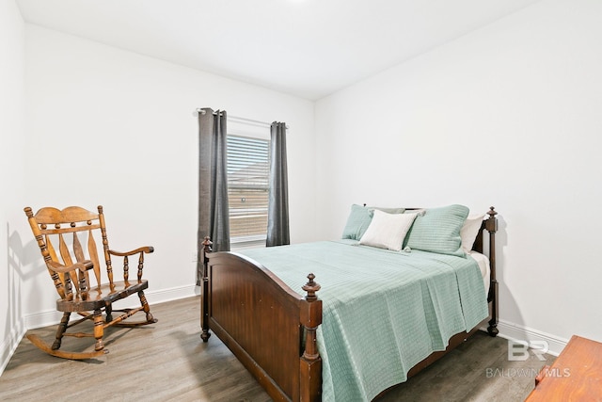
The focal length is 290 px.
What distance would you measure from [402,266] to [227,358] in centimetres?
138

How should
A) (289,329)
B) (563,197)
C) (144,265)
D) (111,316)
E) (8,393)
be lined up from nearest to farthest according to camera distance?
(289,329)
(8,393)
(563,197)
(111,316)
(144,265)

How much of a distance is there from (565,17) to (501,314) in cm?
235

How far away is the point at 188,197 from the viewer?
3340mm

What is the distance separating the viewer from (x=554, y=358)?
208 centimetres

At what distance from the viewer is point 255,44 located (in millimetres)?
2852

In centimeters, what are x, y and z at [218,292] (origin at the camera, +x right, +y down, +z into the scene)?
(-61, 68, 215)

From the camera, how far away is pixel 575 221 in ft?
6.79

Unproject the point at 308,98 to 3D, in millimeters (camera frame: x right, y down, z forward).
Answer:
(120, -1541, 4340)

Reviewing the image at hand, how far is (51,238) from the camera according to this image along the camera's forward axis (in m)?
2.59

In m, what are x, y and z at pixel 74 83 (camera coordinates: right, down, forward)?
(-2.12, -1.10, 2.71)

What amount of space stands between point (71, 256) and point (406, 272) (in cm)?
291

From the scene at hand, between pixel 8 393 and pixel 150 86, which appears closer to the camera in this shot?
pixel 8 393

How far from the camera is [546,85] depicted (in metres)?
2.19

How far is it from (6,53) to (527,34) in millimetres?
3877

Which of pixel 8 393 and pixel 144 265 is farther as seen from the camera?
pixel 144 265

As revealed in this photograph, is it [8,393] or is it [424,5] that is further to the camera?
[424,5]

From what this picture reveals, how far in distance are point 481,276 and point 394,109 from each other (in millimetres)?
1985

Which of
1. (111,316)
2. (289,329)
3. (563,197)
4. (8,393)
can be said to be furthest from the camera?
(111,316)

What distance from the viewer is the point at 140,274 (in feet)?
8.24

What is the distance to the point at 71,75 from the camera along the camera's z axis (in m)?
2.70

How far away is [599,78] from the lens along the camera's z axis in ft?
6.47

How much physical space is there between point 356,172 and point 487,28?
1.91m
